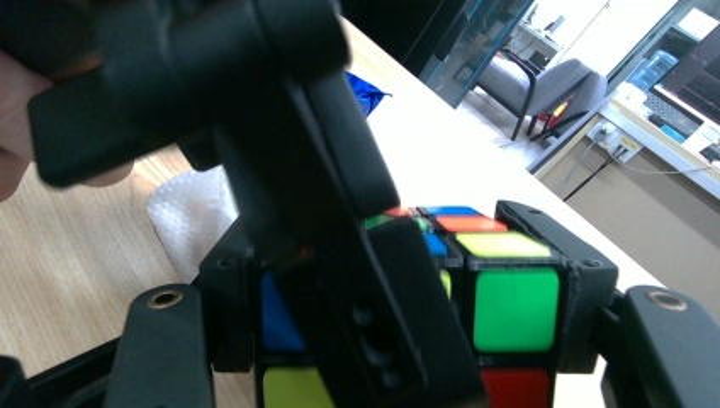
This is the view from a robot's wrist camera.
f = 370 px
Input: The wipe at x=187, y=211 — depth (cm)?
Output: 18.7
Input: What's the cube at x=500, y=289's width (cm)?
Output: 1.6
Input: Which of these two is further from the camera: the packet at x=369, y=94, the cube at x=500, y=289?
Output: packet
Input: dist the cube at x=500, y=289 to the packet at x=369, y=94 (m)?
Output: 0.282
